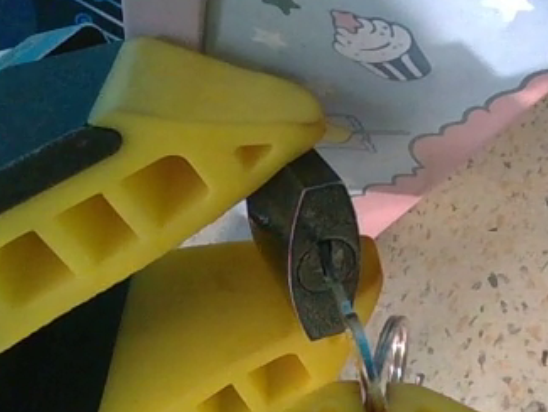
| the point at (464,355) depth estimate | 0.172 metres |
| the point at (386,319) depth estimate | 0.208 metres |
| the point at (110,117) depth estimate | 0.098 metres |
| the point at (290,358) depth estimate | 0.130 metres |
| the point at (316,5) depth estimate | 0.101 metres |
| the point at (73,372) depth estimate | 0.135 metres |
